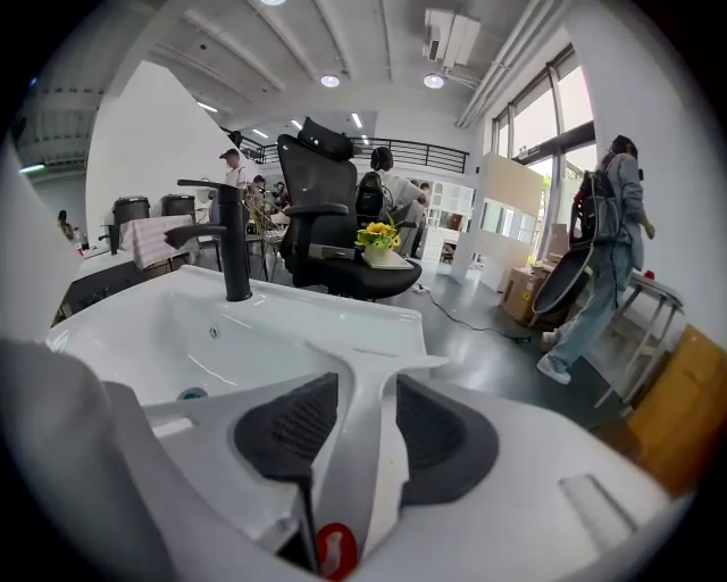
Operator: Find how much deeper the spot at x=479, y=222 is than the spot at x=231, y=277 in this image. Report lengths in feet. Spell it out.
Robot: six feet
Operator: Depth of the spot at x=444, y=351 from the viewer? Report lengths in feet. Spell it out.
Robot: three feet
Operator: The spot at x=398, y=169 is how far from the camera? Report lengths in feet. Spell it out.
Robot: fifteen feet
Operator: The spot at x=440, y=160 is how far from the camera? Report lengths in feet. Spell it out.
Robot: fifteen feet
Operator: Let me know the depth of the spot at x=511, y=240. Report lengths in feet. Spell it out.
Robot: seven feet
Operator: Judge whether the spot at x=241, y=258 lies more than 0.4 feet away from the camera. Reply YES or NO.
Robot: YES
